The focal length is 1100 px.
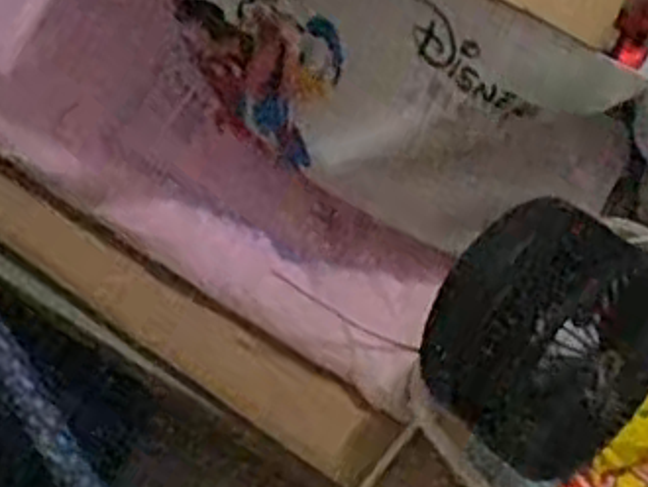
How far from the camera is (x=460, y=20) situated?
701 mm

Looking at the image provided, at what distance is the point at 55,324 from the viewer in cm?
92.8

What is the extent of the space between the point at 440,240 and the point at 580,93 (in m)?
0.163

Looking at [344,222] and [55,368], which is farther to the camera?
[55,368]

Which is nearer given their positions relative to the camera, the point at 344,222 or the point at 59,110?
the point at 344,222

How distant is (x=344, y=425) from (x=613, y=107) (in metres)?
0.312

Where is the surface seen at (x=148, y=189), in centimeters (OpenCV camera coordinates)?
(-13.9, -4.3, 88.8)

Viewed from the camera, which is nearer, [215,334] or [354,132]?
[354,132]

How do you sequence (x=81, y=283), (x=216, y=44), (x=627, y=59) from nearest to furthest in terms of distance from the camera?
(x=627, y=59) < (x=216, y=44) < (x=81, y=283)

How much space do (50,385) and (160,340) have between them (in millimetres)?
131

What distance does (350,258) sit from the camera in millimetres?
853

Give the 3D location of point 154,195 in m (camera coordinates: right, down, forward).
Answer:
(-0.135, -0.038, 0.888)

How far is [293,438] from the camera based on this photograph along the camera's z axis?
0.849m

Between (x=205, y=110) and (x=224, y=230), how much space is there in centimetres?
9.4

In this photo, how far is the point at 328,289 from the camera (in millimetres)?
844

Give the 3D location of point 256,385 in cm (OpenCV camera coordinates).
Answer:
(-5.2, 11.0, 86.1)

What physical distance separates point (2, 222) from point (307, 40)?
32.5 cm

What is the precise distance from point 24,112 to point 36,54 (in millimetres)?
59

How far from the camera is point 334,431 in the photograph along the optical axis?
83.8cm

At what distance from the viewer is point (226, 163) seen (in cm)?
86.0

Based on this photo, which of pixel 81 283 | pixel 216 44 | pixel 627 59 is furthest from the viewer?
pixel 81 283

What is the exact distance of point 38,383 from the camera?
960 millimetres

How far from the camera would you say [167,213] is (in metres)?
0.887
